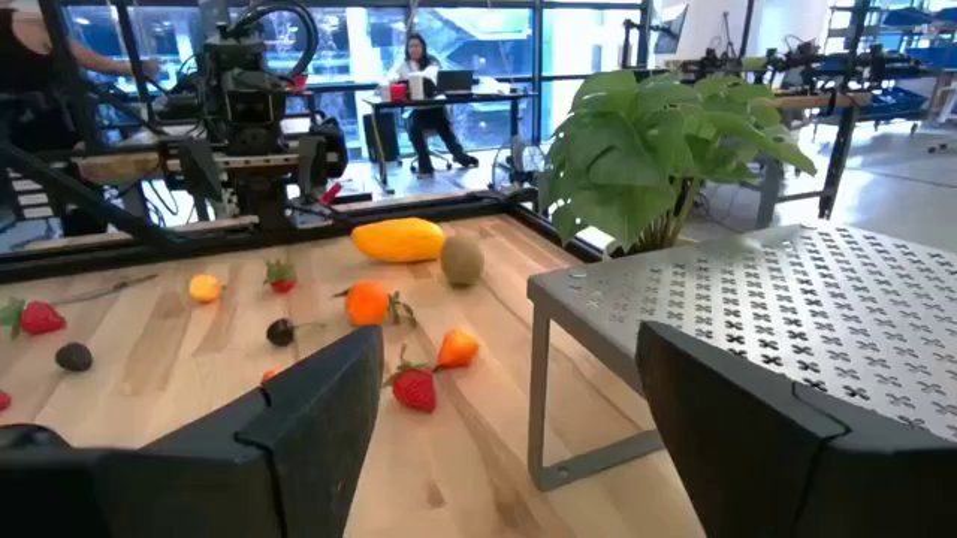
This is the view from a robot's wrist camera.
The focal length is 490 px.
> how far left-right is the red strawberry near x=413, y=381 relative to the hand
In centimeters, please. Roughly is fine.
Should be 6 cm left.
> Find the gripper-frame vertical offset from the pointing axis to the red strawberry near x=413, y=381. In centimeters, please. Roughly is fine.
Move the gripper 15 cm down.
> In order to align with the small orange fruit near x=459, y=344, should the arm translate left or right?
From what I can see, left.
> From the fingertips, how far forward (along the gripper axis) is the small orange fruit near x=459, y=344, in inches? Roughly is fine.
Approx. 10 in.
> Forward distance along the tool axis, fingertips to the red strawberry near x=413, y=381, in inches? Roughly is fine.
The red strawberry near x=413, y=381: 8 in.
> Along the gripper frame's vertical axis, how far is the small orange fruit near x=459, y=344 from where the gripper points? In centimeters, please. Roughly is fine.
You'd move 15 cm down.
